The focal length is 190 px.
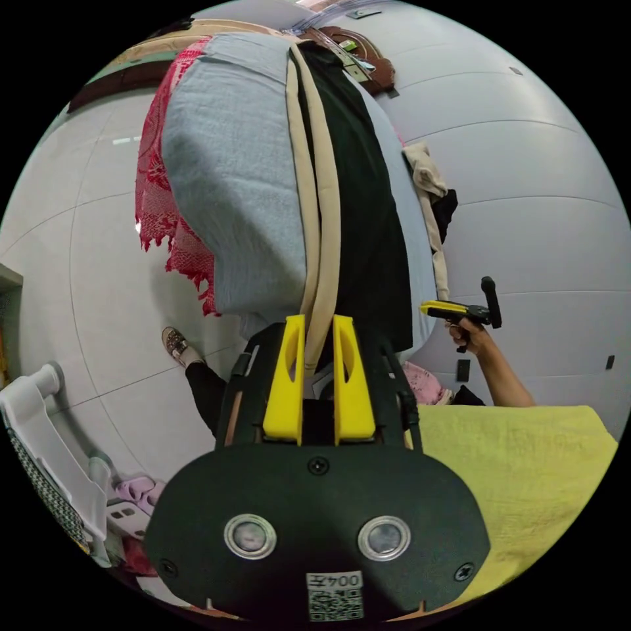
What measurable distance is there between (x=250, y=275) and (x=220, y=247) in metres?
0.05

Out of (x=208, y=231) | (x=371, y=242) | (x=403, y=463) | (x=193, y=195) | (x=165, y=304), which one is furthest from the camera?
(x=165, y=304)

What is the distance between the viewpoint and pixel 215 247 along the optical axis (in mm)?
196

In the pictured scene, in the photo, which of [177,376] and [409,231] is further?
[177,376]

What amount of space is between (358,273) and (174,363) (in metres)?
0.91

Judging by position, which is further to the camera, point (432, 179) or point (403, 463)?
point (432, 179)

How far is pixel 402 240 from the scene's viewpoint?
1.133 ft

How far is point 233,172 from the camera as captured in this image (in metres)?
0.12

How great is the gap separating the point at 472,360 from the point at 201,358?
1.65 meters

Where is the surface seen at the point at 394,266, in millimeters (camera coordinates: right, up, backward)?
(138, 99, -319)

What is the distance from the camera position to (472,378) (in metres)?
1.04

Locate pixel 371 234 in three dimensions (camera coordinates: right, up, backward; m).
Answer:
(0.081, 0.136, -0.269)

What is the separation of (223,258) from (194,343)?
2.541 feet

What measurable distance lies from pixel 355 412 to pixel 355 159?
37.3cm

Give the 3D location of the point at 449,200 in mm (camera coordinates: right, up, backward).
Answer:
(645, 591, -666)

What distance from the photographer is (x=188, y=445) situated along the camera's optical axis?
2.283 ft

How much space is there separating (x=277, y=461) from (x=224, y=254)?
222 mm

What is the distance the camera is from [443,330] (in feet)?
3.72

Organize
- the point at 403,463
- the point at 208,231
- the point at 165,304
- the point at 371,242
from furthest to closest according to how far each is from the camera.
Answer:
the point at 165,304, the point at 371,242, the point at 208,231, the point at 403,463

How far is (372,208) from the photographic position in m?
0.28

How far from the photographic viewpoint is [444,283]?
72.6 cm

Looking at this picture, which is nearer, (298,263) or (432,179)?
(298,263)

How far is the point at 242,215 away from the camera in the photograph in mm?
139
